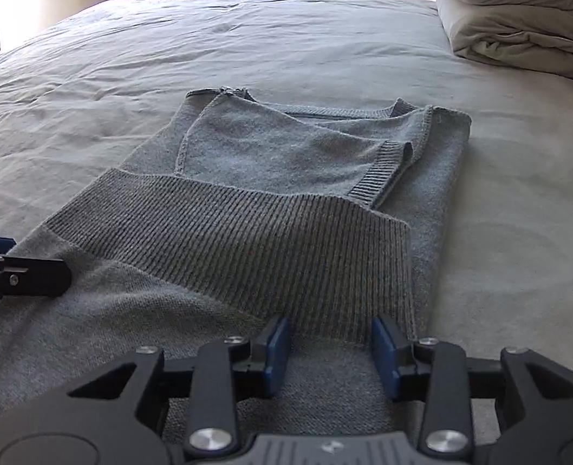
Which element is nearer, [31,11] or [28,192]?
[28,192]

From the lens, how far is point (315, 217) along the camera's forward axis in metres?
0.183

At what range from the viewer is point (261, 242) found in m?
0.178

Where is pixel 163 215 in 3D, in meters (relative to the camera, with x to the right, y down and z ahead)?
(-0.065, -0.009, 0.205)

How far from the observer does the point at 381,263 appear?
0.172 meters

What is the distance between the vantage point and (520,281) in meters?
0.190

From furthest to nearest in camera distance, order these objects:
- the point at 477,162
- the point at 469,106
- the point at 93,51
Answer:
the point at 93,51 > the point at 469,106 > the point at 477,162

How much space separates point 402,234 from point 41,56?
108.0cm

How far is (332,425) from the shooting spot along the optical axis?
0.115 metres

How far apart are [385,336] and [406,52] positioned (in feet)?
1.739

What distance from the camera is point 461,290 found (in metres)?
0.190

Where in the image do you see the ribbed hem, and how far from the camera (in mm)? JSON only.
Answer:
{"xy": [244, 241], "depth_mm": 179}

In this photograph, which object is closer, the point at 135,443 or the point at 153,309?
the point at 135,443

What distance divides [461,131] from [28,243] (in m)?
0.315

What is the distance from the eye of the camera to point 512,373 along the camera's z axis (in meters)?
0.071

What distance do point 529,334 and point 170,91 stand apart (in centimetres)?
44.3

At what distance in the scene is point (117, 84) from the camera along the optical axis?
1.670 feet

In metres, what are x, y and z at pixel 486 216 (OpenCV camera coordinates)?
(0.126, -0.010, 0.234)
